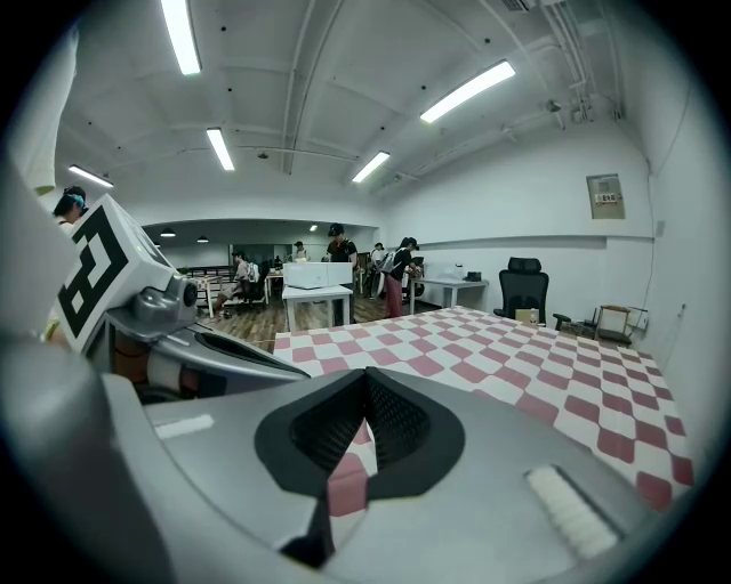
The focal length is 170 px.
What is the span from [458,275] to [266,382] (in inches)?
114.76

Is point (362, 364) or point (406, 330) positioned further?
point (406, 330)

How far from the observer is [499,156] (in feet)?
6.470

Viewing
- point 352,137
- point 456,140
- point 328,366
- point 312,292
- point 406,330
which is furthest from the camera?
point 352,137

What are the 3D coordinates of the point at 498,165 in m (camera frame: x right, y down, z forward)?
(2.122, -1.946, 2.034)

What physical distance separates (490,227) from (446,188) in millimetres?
1270

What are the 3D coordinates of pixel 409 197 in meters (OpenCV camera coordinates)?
(1.073, -2.233, 4.002)

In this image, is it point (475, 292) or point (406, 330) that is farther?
point (475, 292)

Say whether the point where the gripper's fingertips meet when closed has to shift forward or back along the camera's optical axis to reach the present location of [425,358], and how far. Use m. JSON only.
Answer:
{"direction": "forward", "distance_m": 0.334}

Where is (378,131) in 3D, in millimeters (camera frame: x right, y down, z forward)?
(214, -2812, 2506)

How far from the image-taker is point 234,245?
447.8 centimetres

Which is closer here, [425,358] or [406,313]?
[425,358]

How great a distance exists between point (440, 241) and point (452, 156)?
5.564 feet

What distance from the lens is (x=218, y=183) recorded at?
2.953 meters

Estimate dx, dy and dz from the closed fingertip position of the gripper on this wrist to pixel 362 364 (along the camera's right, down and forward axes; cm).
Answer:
(-0.4, 14.8, 31.5)

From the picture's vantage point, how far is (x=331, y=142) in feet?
9.135

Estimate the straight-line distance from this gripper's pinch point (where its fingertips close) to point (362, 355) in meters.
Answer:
0.387

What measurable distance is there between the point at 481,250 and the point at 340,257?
2.381 metres

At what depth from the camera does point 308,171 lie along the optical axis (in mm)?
3831

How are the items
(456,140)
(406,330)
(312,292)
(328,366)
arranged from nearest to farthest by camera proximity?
(328,366) < (406,330) < (312,292) < (456,140)

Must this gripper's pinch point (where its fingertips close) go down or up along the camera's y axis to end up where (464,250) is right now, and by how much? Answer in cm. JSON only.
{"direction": "up", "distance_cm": 73.1}

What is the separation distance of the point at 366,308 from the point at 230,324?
2.679 meters

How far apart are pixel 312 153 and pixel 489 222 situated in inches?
127.36

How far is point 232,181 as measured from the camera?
3.112 m

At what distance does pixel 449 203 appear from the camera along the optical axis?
3029mm

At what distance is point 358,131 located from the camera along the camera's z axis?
2510mm

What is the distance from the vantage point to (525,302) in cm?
131.3
